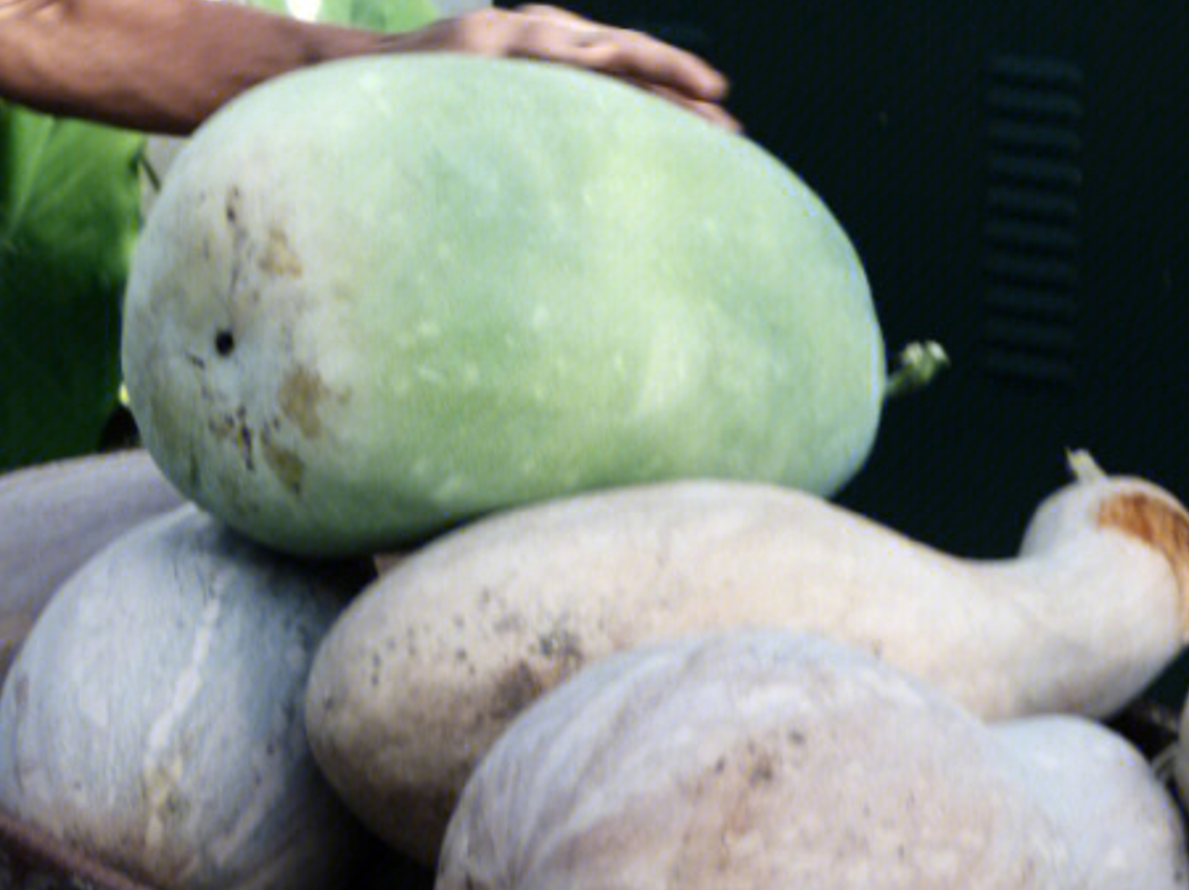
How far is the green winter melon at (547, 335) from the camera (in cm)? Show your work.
Edges: (120, 340), (855, 249)
True size ≈ 37.3 cm
Size in pixels = √((855 − 120)² + (340 − 249)²) = 741 px
Focal length ≈ 4280 px
Depth = focal length × true size ÷ size in pixels = 4280 × 37.3 ÷ 741 = 215.4 cm
